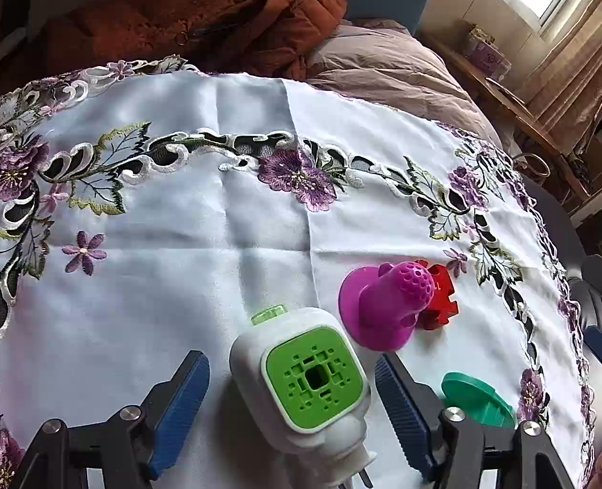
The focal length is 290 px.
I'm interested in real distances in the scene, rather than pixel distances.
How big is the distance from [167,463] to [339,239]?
0.539 feet

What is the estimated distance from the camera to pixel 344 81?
0.42 meters

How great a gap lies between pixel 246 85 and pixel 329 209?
0.16 metres

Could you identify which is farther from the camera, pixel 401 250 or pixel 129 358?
pixel 401 250

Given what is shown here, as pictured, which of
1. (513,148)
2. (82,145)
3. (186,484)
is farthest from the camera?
(513,148)

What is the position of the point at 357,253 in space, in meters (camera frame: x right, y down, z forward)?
(0.038, 0.005, 0.195)

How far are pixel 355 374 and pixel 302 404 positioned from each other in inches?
1.02

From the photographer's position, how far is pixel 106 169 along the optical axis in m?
0.16

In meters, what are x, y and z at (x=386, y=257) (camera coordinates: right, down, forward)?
(0.060, 0.008, 0.202)

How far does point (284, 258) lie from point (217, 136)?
0.11m

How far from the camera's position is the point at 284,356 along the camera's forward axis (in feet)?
0.34

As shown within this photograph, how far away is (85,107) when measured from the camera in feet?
0.64

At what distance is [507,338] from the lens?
0.21m

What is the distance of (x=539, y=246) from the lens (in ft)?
1.02

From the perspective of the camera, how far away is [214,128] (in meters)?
0.21

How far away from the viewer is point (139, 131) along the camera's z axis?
190mm

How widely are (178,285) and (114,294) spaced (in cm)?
3.6

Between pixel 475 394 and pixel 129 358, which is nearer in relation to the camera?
pixel 129 358

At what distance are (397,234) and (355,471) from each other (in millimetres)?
169

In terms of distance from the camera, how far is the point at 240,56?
415 mm

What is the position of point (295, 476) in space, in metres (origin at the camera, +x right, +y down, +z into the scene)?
(-0.002, 0.113, 0.110)

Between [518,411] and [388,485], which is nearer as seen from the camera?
[388,485]

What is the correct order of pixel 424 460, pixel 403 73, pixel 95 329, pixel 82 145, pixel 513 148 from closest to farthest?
1. pixel 424 460
2. pixel 95 329
3. pixel 82 145
4. pixel 403 73
5. pixel 513 148
